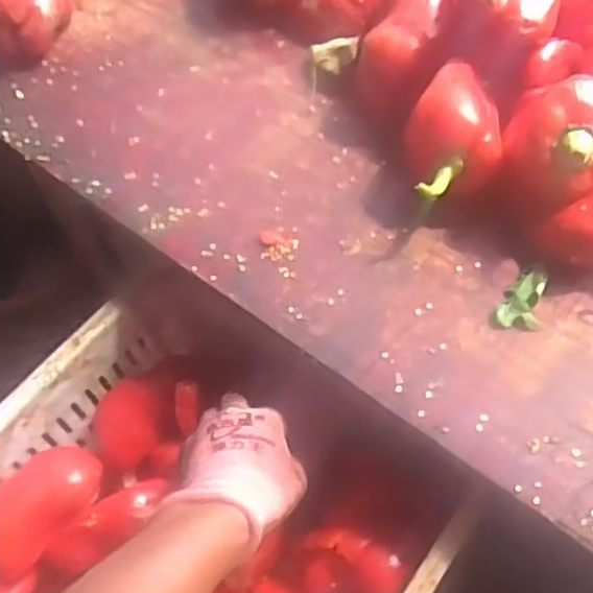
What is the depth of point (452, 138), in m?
0.494
